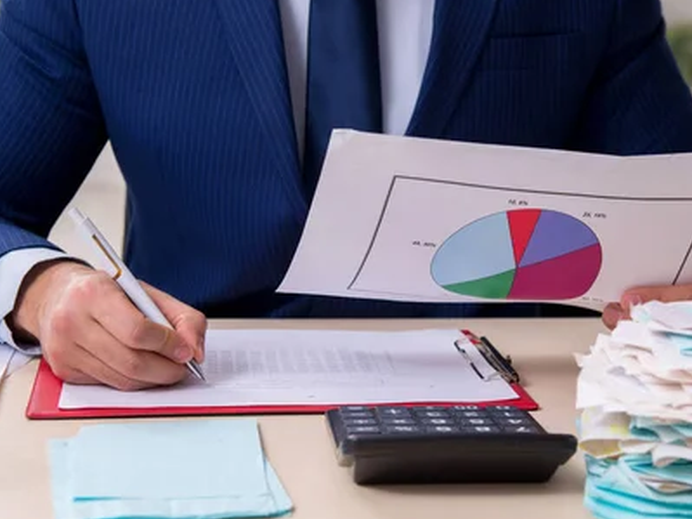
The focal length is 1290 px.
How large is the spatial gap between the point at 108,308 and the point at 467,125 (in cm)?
55

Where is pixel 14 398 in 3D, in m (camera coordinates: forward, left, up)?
(1.04, 0.27, -0.11)

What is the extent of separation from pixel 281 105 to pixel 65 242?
3204 millimetres

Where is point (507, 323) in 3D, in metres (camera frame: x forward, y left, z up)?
(1.35, -0.17, -0.07)

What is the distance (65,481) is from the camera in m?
0.84

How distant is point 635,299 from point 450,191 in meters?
0.21

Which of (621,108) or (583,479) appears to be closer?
(583,479)

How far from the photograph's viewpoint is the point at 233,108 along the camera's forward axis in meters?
1.39

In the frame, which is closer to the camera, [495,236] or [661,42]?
[495,236]

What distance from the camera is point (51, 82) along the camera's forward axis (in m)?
1.43

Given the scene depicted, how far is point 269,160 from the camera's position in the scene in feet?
4.53

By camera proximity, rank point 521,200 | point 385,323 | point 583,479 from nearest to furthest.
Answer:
point 583,479
point 521,200
point 385,323

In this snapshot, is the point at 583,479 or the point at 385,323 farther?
the point at 385,323

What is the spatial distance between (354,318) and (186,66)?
0.33 metres

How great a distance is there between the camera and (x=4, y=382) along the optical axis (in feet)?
3.56

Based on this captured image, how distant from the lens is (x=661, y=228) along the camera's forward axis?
1.08m

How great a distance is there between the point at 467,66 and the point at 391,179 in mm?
435

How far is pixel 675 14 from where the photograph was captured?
588 cm

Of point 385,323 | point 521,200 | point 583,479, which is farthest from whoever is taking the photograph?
point 385,323

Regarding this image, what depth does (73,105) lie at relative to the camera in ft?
4.77

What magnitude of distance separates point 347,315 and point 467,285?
36 centimetres

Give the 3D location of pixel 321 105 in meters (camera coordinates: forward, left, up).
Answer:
(1.40, 0.03, 0.17)

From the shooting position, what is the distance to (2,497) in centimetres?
82
